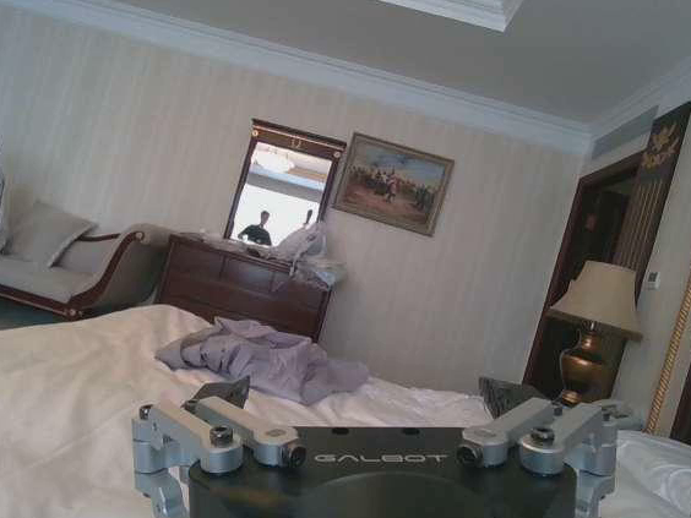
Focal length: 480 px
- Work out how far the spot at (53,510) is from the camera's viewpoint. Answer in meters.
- 0.47 meters
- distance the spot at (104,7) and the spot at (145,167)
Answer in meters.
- 1.28 meters
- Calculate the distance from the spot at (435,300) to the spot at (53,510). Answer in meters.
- 3.30 meters
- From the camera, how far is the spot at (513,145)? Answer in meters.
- 3.64 meters
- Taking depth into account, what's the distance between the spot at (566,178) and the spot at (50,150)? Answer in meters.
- 3.99 meters
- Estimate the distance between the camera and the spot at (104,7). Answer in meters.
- 3.75 meters
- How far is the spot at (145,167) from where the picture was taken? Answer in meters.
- 3.74 meters
